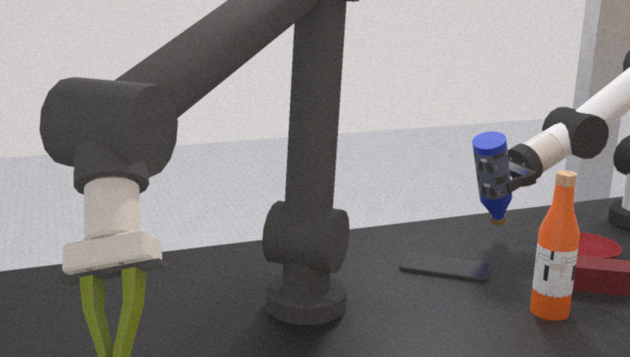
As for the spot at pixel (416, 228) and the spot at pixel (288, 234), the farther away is the spot at pixel (416, 228).
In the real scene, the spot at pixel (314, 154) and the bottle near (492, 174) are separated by 0.4 metres, point to point.
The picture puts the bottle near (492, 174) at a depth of 1.3 metres.
